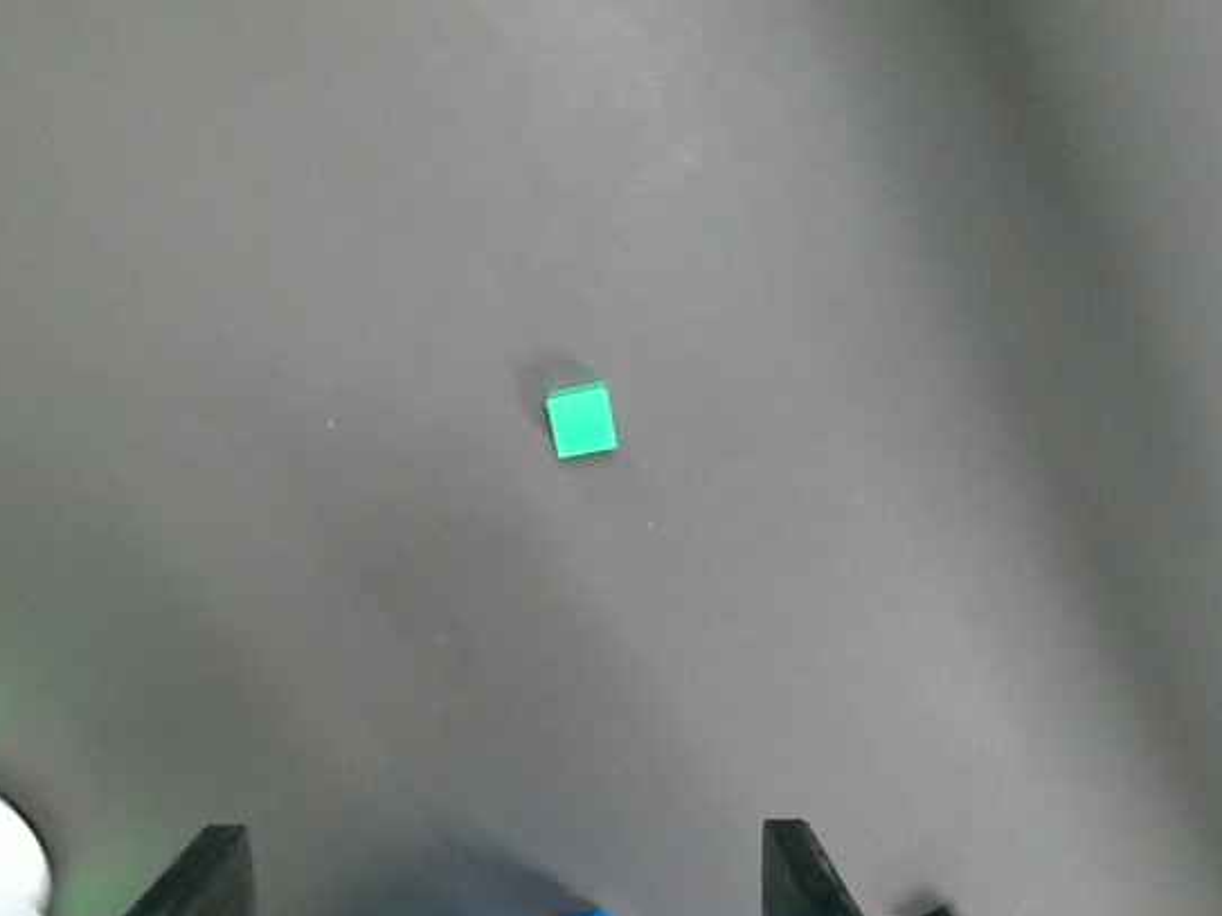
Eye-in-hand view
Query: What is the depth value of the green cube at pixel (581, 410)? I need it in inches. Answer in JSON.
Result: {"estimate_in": 21.1}
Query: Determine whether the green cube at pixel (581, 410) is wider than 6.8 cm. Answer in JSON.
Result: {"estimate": false}
